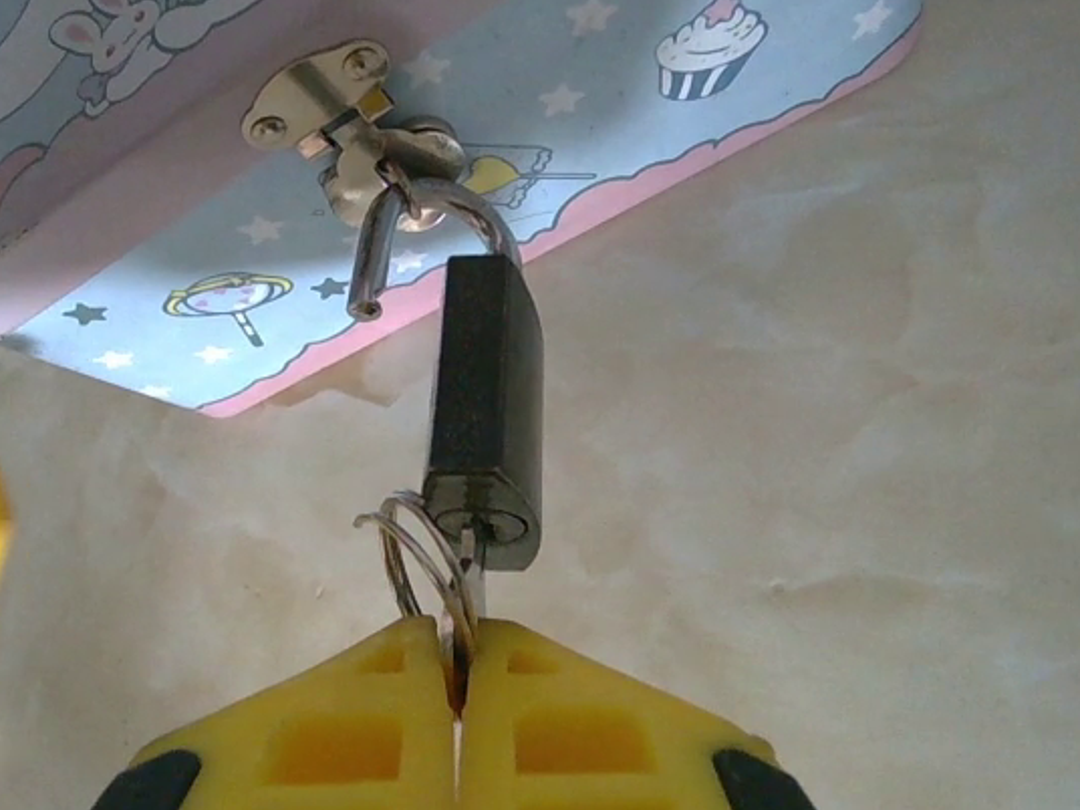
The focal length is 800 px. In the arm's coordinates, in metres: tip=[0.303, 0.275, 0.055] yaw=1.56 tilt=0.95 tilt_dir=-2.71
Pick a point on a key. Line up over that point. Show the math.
Key: pixel (470, 599)
Going straight down, the gripper lands at: (589, 668)
Offset right in the image ~ 0.006 m, after correcting for the viewing angle (in raw pixels, the point is left of the landing spot)
Offset up in the image ~ 0.006 m
Image right, in the arm's axes = (cos(yaw), sin(yaw)) = (cos(1.56), sin(1.56)) = (0.011, 1.000)
Image up, in the arm's axes = (-sin(yaw), cos(yaw)) = (-1.000, 0.011)
Move = offset right * image right + offset up * image up = 0.006 * (0.011, 1.000) + 0.006 * (-1.000, 0.011) = (-0.006, 0.006) m
New position = tip + move = (0.303, 0.275) + (-0.006, 0.006) = (0.297, 0.281) m
Length of the move = sqrt((-0.006)**2 + 0.006**2) = 0.008 m
Lined up to begin with (within 0.02 m)? 0.008 < 0.02, so yes
